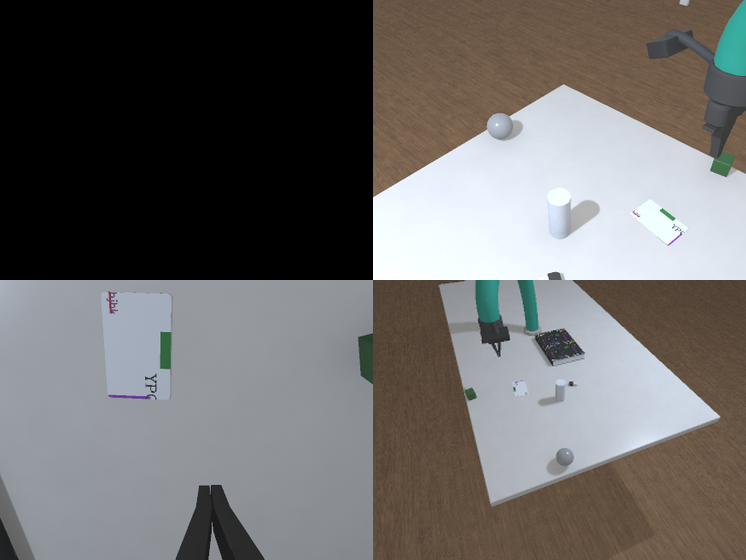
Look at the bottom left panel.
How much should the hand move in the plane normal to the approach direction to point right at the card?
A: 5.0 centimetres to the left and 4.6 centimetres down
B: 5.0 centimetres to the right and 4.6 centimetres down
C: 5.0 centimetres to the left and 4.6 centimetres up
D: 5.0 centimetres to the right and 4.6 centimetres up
C
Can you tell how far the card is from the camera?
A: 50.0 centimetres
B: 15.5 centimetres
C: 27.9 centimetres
C
